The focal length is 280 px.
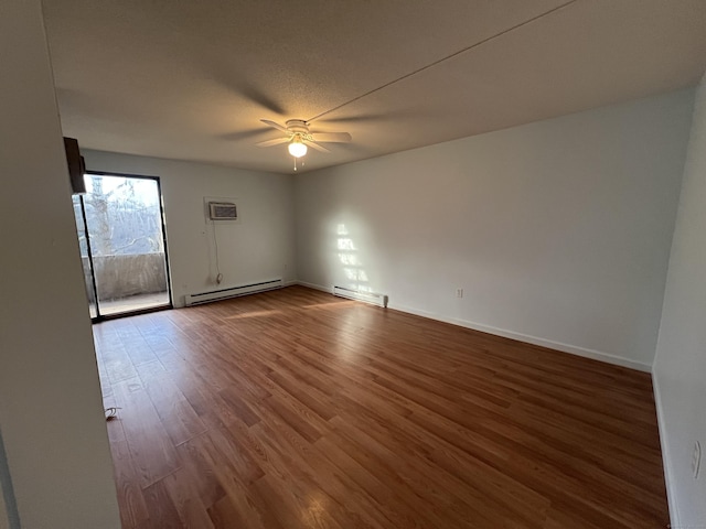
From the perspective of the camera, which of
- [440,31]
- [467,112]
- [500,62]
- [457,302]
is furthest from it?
[457,302]

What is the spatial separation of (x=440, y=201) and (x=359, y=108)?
1734mm

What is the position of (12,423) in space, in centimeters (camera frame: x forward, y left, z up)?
(42, 50, -24)

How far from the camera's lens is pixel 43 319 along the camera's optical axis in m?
0.46

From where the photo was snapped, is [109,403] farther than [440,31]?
Yes

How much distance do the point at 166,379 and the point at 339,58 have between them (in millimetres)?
2897

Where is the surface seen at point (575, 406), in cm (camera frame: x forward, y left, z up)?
(212, -167, -106)

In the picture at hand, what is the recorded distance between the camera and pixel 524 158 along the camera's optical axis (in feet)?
9.83

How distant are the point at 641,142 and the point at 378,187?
9.47 feet

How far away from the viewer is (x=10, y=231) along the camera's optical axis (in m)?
0.41

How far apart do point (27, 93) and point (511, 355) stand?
3465 mm

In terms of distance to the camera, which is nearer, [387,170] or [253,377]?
[253,377]

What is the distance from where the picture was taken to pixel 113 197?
13.4 ft

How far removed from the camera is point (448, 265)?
3.76 metres

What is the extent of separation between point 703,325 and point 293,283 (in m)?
5.78

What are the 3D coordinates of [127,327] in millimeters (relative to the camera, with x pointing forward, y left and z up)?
(3799, 3032, -853)

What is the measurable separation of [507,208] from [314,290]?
3.79 meters

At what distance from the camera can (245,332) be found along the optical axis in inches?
141

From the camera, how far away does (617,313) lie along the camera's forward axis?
2.61m

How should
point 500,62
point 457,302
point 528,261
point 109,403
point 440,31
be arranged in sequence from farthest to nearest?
point 457,302
point 528,261
point 109,403
point 500,62
point 440,31

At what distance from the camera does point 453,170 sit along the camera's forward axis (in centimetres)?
355

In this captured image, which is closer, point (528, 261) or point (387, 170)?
point (528, 261)

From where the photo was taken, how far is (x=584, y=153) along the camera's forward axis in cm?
264
